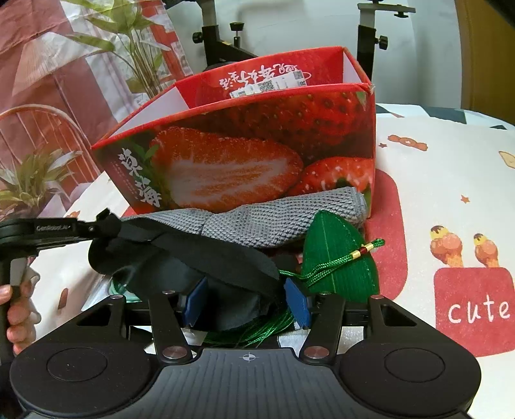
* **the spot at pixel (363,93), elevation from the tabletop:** 0.121m
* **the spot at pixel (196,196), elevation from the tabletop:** 0.035m
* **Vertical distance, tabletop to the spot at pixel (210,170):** 0.067m
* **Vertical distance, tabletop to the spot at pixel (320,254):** 0.046m
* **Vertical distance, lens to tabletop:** 0.174m
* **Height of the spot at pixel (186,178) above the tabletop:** 0.060m
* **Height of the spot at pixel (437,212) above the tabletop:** 0.000m
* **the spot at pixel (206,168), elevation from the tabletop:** 0.069m
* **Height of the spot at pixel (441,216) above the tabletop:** 0.000m
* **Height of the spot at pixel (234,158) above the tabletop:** 0.076m
